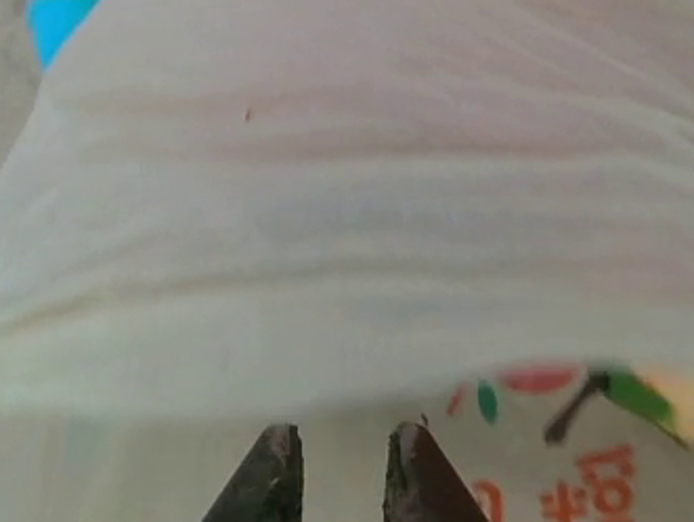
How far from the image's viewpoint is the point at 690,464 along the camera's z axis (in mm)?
210

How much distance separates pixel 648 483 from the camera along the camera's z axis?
0.216 meters

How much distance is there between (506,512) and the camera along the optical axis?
0.240 metres

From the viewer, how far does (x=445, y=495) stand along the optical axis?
0.266 feet

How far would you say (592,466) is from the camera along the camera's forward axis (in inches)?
8.89

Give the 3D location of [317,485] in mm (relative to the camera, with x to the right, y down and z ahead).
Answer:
(-10, 74, 280)

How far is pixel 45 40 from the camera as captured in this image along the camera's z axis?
368 millimetres

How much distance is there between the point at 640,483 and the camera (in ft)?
0.712

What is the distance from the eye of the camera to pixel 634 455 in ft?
0.719

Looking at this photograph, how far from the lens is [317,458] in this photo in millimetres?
282

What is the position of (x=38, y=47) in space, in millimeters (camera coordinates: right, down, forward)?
(-142, -99, 372)
